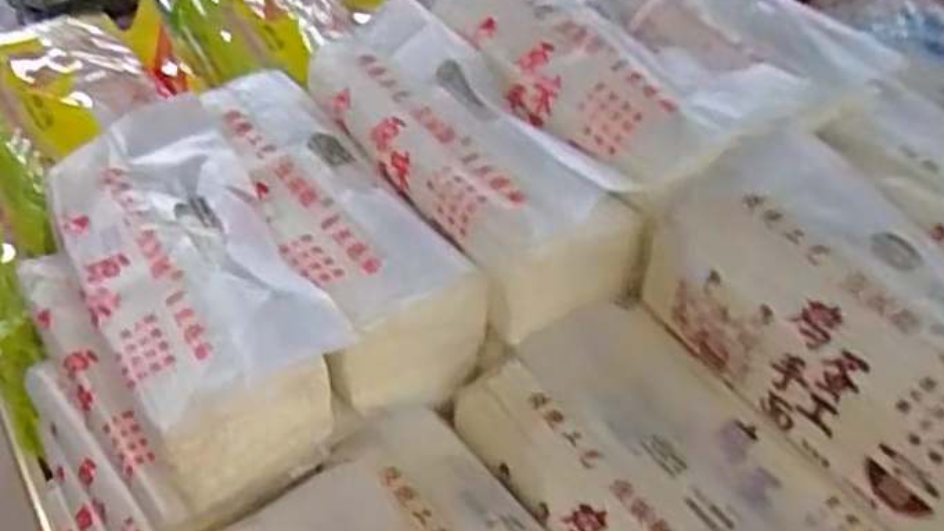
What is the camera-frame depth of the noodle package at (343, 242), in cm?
55.9
